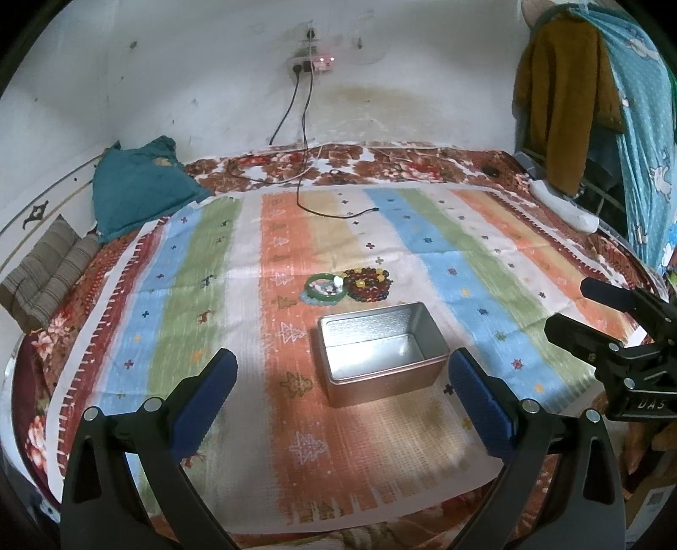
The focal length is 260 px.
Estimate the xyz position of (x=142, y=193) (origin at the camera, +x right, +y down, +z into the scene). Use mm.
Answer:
(-649, -278, 626)

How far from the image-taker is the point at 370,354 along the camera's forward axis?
34.1 centimetres

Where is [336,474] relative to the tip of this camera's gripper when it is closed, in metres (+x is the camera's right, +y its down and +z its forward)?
(-0.007, 0.167, 0.082)

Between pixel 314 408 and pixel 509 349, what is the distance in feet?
1.01

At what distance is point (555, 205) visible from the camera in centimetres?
81.3

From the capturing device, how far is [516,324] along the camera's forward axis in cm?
38.3

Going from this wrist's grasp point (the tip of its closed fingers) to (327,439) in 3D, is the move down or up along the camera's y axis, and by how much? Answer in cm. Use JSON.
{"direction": "down", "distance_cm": 14.2}

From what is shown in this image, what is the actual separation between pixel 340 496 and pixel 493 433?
0.22 m

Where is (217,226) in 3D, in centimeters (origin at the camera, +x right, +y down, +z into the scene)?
(-32.1, -13.5, 60.3)

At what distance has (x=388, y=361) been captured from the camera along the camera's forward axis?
33.4 cm

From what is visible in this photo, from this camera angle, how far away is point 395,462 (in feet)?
0.73

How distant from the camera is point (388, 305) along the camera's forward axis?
0.43m

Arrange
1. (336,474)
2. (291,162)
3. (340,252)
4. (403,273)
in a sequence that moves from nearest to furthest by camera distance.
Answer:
(336,474) < (403,273) < (340,252) < (291,162)

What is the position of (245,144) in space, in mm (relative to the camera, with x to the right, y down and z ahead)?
(-422, -584, 964)

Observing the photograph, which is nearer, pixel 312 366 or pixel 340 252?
pixel 312 366

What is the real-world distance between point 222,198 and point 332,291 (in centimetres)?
52.5

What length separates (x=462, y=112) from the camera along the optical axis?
3.305 ft

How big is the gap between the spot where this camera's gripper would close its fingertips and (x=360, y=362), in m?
0.22

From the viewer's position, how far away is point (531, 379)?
29.3 centimetres

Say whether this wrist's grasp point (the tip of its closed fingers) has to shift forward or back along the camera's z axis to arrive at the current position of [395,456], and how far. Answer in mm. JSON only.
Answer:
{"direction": "forward", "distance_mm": 98}

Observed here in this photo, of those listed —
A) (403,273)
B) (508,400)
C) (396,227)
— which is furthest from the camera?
(396,227)

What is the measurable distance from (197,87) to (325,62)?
0.54 m

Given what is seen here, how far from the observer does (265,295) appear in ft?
1.38

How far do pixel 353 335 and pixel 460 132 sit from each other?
124.9cm

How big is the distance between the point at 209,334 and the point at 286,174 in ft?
2.25

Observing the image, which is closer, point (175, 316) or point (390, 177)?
point (175, 316)

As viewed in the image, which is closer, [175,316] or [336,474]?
[336,474]
